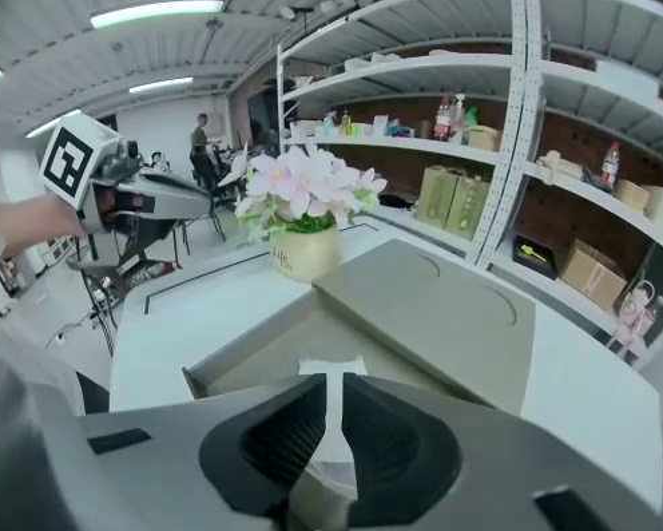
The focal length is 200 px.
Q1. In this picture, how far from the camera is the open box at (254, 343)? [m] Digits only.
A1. 0.194

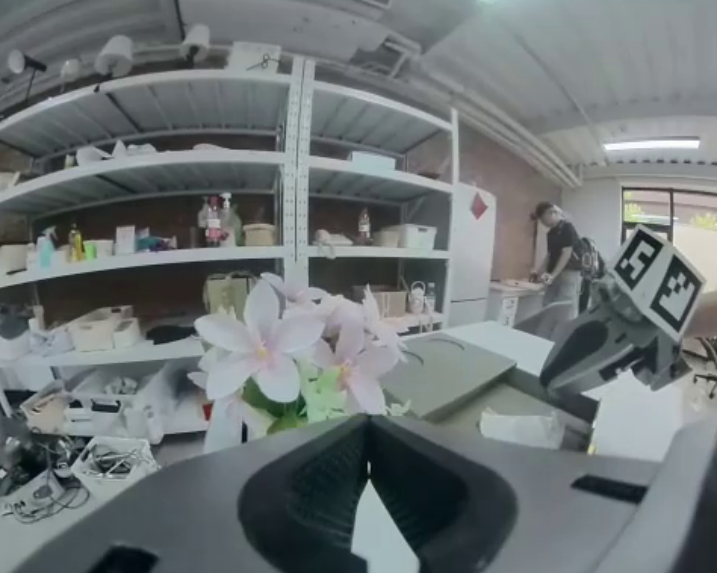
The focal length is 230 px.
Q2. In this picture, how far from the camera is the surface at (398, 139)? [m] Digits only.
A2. 1.557

